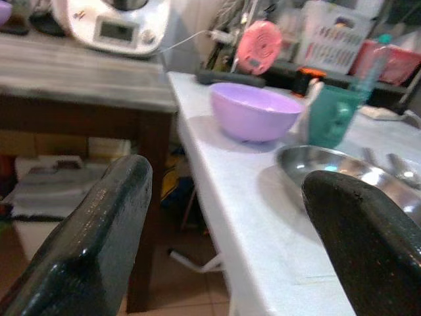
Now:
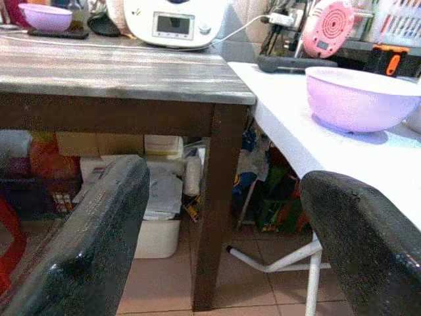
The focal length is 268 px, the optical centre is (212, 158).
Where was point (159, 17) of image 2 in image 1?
[103, 22]
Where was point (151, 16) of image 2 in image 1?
[95, 21]
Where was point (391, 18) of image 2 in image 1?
[313, 46]
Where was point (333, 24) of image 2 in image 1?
[264, 45]
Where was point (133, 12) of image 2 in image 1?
[76, 14]
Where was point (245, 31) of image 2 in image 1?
[192, 42]
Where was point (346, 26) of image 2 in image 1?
[276, 49]
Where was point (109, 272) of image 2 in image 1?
on the gripper
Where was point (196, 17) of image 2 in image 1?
[140, 26]
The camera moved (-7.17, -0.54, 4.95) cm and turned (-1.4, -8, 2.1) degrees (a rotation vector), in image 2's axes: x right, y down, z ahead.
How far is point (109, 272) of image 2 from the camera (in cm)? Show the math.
Same point in image 1: it moves with the camera, so can't triangulate
Depth ≈ 6.7 cm
